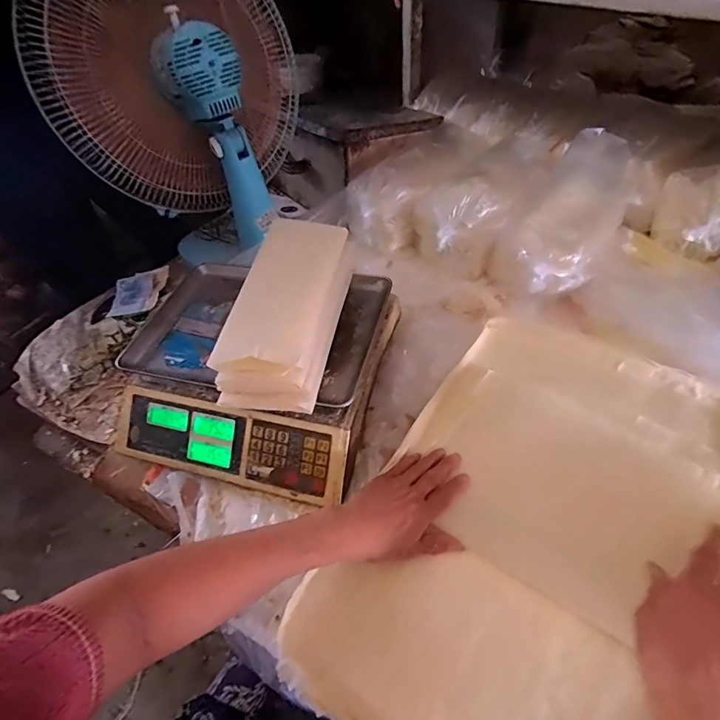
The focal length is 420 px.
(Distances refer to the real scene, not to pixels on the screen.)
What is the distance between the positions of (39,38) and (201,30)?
0.712ft

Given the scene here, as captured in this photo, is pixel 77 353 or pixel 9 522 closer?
pixel 77 353

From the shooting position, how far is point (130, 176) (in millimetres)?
778

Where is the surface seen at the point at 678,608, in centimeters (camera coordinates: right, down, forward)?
(23.4, 18.2, 30.8)

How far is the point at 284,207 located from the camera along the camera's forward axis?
1042 millimetres

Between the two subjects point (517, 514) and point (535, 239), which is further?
point (535, 239)

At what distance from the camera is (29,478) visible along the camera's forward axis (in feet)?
3.800

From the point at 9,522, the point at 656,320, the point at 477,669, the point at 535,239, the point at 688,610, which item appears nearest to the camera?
the point at 688,610

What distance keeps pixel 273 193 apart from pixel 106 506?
0.999 meters

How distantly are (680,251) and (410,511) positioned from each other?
686mm

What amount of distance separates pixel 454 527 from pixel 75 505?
1175mm

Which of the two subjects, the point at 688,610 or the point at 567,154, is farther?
the point at 567,154

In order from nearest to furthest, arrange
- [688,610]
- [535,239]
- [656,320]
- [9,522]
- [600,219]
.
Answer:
[688,610] < [656,320] < [535,239] < [600,219] < [9,522]

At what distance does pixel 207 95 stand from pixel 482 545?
692 millimetres

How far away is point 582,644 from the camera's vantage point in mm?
370

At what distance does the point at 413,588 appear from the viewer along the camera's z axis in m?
0.422

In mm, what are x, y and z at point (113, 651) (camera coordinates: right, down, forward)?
(-185, 219, 315)

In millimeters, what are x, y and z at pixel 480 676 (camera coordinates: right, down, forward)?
(108, 282, 375)

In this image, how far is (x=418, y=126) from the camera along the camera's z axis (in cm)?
86.2

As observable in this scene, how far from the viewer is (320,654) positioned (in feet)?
1.294

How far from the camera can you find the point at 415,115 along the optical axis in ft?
3.054

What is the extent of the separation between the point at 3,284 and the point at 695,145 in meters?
1.760

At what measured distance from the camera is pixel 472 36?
1.123 m
